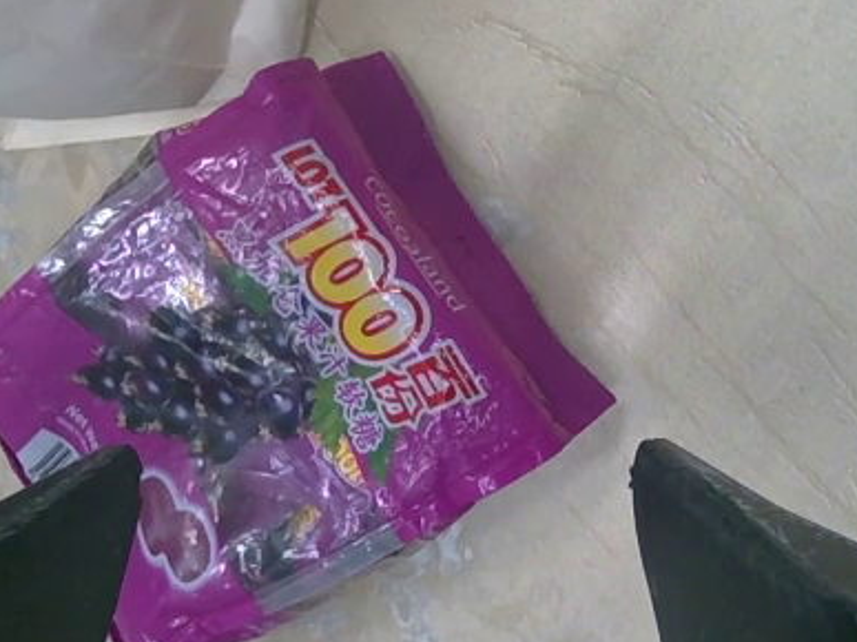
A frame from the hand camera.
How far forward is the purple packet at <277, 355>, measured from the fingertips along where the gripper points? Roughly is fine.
7 cm

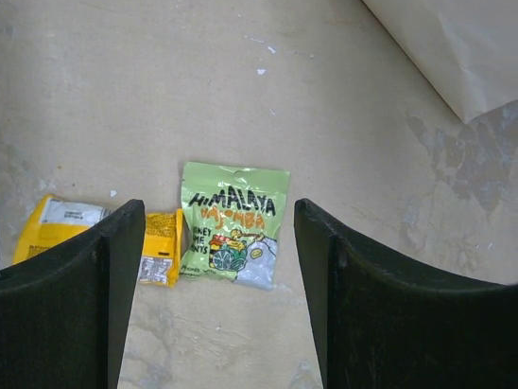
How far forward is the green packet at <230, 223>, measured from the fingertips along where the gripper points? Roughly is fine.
7 cm

